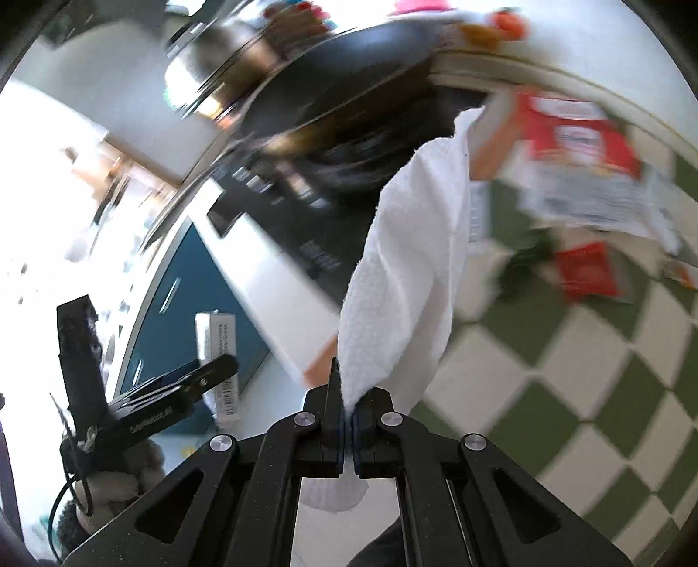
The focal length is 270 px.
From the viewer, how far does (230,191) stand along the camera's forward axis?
580 mm

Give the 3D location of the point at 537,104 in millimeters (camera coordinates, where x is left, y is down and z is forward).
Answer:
(-253, -256, 224)

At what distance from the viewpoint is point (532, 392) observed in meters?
0.168

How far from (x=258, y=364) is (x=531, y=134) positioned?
1.520 metres

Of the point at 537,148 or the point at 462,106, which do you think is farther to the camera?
the point at 462,106

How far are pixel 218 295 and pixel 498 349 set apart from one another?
40.93 inches

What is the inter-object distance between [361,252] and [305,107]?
0.249 meters

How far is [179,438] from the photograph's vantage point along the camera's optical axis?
1240 millimetres

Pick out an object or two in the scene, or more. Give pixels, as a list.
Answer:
- stove [332,166]
- white paper towel [415,271]

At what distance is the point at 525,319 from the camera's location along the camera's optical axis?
18.9 centimetres

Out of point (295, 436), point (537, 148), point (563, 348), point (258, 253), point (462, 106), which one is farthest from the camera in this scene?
point (258, 253)

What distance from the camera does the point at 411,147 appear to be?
27.8cm

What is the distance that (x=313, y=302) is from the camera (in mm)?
321

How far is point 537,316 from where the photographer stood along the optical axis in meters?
0.184

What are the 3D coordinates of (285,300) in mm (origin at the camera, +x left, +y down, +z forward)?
(84, 8, 347)

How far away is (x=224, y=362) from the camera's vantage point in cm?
29.1

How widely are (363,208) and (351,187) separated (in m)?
0.036

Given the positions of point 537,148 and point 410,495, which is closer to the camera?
point 410,495
